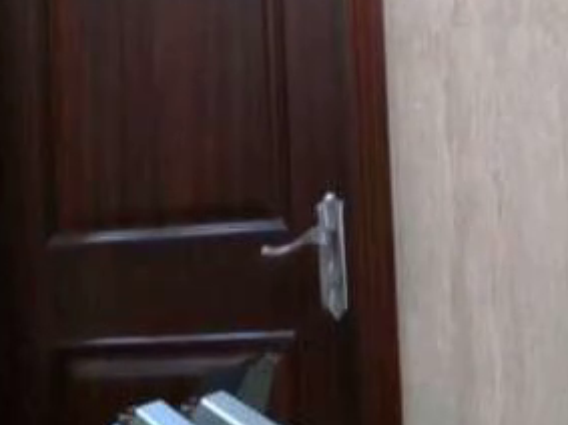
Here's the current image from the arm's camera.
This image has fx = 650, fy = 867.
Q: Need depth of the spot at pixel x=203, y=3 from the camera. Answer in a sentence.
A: The spot at pixel x=203, y=3 appears at a camera distance of 1.122 m.
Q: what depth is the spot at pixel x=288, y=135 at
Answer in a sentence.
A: The camera sees the spot at pixel x=288, y=135 at a depth of 1.082 m.
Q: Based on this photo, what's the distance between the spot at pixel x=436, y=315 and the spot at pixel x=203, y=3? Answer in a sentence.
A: Taking depth into account, the spot at pixel x=436, y=315 and the spot at pixel x=203, y=3 are 0.552 m apart.
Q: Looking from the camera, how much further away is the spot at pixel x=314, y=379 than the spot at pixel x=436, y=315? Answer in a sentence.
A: Along the optical axis, the spot at pixel x=314, y=379 is offset behind the spot at pixel x=436, y=315 by 0.160 m.
